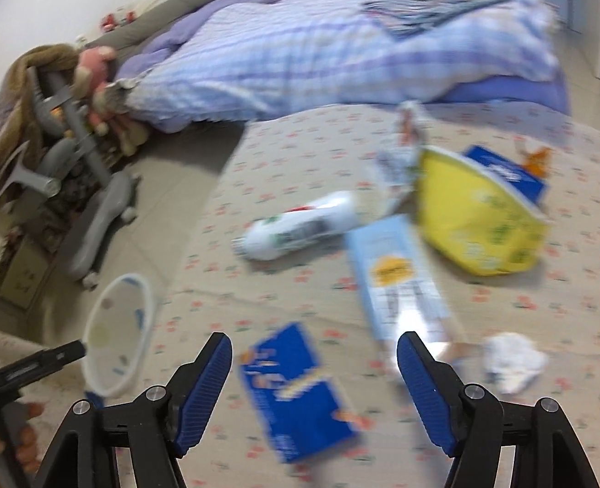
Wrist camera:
depth separation the crumpled white tissue at (513,360) to the yellow bag at (478,225)	3.8cm
depth separation the spot at (544,287) to the bin at (119,335)	23.3cm
depth separation the pale blue carton at (398,280) to the white bottle at (302,225)	5.9cm
depth separation the dark blue packet at (297,390) to the blue checked quilt at (336,56)	20.4cm
depth separation the spot at (420,442) to the spot at (384,118)	19.3cm
depth separation the spot at (190,398) to the spot at (335,453)	8.5cm
the spot at (531,377) z distance from camera	12.3cm
lens-to-spot at (283,190) distance	31.8cm
